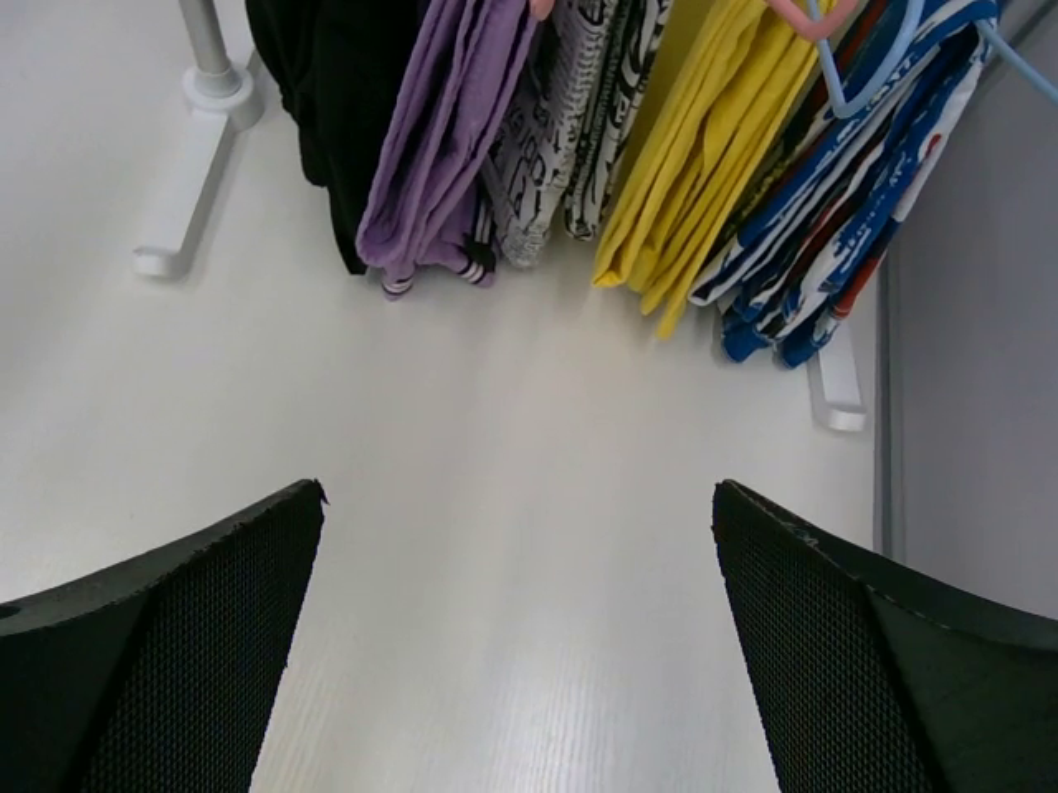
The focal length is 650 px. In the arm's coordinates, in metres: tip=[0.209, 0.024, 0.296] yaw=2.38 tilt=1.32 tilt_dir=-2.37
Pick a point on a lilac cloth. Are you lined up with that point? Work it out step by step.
Lilac cloth: pixel (471, 45)
Going straight down, the gripper lands at: (454, 627)
Gap right in the image ≈ -0.014 m (measured parallel to the ground, though from here the point appears right of the landing spot)
Gap up in the image ≈ 0.232 m
Image right, in the arm's axes = (cos(yaw), sin(yaw)) = (cos(2.38), sin(2.38)) = (-0.724, 0.690)
Image up, in the arm's axes = (-sin(yaw), cos(yaw)) = (-0.690, -0.724)
Move = gap right · image right + gap up · image up = -0.014 · (-0.724, 0.690) + 0.232 · (-0.690, -0.724) = (-0.150, -0.178) m
Goal = tip + move = (0.209, 0.024) + (-0.150, -0.178) = (0.059, -0.154) m
Distance to move = √((-0.150)² + (-0.178)²) = 0.233 m
Lined up (within 0.02 m)? 0.233 ≥ 0.02, so no
